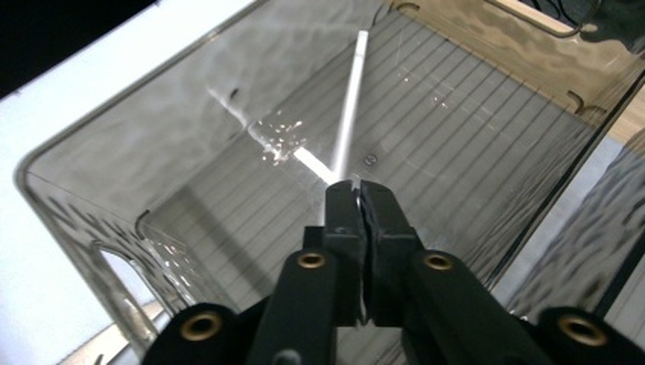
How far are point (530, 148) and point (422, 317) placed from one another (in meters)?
0.177

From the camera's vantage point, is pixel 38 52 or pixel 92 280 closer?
pixel 92 280

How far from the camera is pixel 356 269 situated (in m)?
0.080

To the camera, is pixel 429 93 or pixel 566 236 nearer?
pixel 566 236

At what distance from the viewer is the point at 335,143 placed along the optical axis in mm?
209

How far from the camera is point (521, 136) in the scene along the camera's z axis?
0.670 ft

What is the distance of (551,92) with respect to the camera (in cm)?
21.5

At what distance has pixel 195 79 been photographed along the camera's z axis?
16.4cm

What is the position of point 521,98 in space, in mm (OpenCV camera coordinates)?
(130, -55, 215)

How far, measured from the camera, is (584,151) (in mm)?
119

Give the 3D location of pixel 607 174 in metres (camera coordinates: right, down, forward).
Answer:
(0.165, -0.005, 0.190)

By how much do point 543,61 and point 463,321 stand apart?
22.2cm

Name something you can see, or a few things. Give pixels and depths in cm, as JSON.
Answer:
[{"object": "bin", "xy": [67, 206], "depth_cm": 13.8}]

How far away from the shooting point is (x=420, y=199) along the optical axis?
7.57 inches

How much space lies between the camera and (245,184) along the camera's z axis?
0.202 m

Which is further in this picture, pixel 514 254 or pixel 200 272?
pixel 200 272

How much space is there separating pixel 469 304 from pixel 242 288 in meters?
0.143
